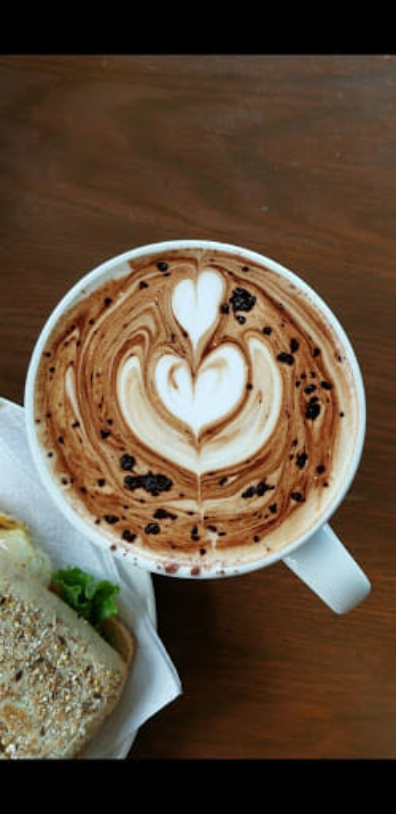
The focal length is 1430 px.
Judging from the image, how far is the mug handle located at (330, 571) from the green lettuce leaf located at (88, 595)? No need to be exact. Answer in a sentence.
The green lettuce leaf located at (88, 595) lies at a distance from the mug handle located at (330, 571) of about 9cm.
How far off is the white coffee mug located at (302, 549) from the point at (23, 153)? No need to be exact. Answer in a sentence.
Measured point to point, the point at (23, 153) and the white coffee mug located at (302, 549) are 18cm apart.
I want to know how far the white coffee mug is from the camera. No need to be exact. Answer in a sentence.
The distance from the camera to the white coffee mug is 41cm.
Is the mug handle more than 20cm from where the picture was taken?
Yes.
